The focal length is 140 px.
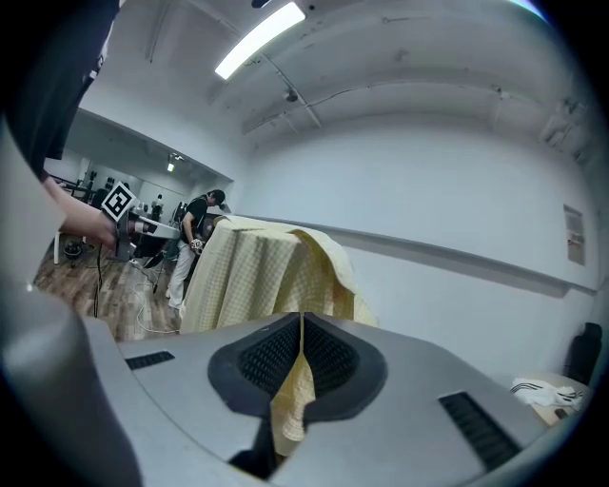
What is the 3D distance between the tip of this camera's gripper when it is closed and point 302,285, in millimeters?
60

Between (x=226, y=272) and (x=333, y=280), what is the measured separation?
15.8cm

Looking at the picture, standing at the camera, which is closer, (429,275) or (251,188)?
(429,275)

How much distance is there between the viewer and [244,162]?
2.88 m

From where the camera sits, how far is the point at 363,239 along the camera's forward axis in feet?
4.79

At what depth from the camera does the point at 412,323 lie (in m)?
1.02

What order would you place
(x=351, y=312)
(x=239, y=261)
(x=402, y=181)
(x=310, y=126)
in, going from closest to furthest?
1. (x=351, y=312)
2. (x=239, y=261)
3. (x=402, y=181)
4. (x=310, y=126)

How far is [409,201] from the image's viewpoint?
3.860 feet

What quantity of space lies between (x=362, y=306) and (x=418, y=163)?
1.74m

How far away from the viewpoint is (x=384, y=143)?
138.0 cm

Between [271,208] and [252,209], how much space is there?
53.0cm

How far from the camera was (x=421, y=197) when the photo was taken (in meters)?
1.11

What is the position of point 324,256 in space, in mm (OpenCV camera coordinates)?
(23, 16, 160)

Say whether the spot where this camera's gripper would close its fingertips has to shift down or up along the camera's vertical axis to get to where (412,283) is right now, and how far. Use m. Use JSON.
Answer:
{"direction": "down", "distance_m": 0.335}

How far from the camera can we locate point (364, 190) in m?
1.45

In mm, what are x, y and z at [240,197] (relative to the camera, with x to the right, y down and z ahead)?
(-1388, -966, 2904)

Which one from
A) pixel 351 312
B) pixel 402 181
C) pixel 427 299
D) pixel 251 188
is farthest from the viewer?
pixel 251 188

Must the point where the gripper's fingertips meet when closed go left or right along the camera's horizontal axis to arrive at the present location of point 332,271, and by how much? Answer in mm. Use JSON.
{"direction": "right", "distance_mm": 40}

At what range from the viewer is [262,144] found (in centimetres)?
289.6

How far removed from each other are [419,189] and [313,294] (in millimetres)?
1572

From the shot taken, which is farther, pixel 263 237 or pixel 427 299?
pixel 427 299

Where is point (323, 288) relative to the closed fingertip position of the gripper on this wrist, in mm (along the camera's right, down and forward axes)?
(30, 4, 61)

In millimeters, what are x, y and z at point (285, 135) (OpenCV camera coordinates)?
(-359, -2106, 2457)

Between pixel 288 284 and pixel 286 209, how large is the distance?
1962mm

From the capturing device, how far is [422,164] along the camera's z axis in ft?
3.69

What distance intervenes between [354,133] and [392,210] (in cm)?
124.2
